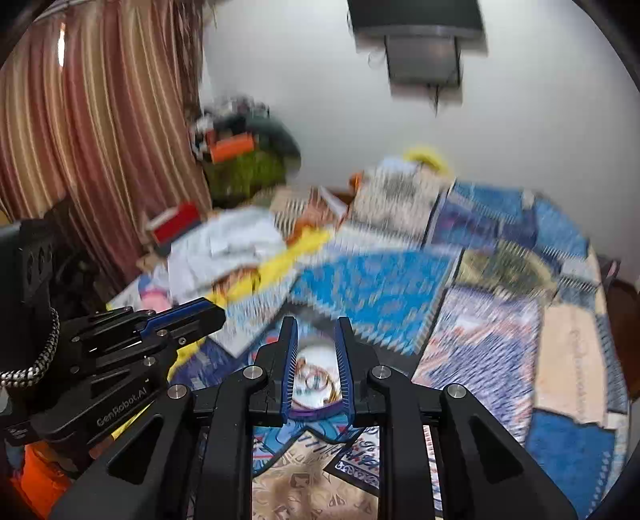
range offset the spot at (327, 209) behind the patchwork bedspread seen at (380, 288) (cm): 67.3
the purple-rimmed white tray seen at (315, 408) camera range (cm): 21.9
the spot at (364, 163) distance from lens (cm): 149.4
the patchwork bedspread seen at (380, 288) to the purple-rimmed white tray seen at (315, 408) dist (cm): 21.4
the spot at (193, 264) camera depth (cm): 73.8
